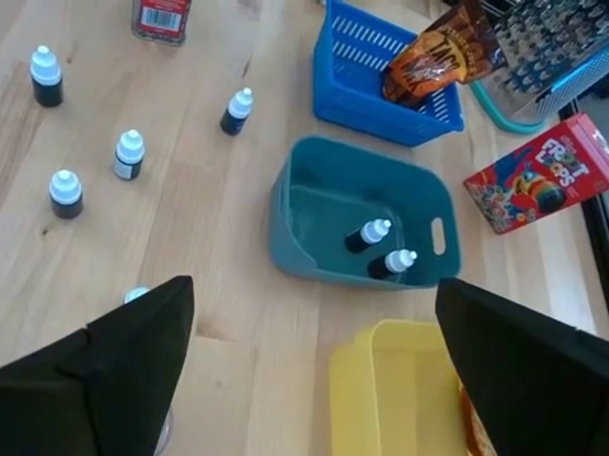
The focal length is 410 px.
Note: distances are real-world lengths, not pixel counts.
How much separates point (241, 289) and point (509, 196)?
0.996 ft

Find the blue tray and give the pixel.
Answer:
[385,101]

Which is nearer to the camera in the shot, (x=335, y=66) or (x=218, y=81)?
(x=218, y=81)

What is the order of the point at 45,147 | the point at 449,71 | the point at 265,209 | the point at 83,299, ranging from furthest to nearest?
1. the point at 449,71
2. the point at 265,209
3. the point at 45,147
4. the point at 83,299

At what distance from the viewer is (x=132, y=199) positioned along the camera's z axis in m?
0.296

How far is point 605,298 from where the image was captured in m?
0.512

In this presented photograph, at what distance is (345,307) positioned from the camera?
345 millimetres

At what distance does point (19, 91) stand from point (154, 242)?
0.487 feet

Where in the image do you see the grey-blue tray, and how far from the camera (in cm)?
(308, 209), 36.2 cm

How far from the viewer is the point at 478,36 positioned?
395 mm

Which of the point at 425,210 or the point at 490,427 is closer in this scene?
the point at 490,427

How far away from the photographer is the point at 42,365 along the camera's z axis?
5.9 centimetres

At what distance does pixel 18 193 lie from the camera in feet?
0.860

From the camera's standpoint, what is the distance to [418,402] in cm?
34.2

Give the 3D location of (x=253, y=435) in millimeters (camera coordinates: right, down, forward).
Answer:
(-35, 139, 274)

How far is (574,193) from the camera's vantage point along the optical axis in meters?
0.395

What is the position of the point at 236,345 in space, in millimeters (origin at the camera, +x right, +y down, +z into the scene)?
(-49, 83, 292)

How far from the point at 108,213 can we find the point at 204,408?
0.490ft

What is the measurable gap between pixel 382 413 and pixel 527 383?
274 mm

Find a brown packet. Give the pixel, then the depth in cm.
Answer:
(435,57), 41.8 cm
